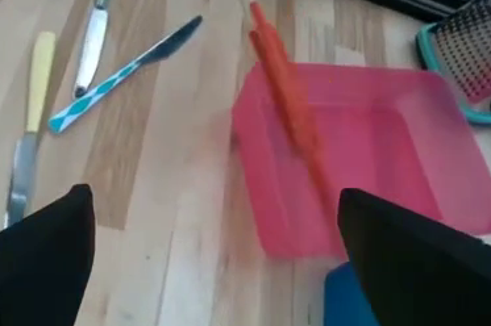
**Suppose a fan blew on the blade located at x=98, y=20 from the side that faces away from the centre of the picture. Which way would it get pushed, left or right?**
right

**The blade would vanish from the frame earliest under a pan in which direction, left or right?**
right

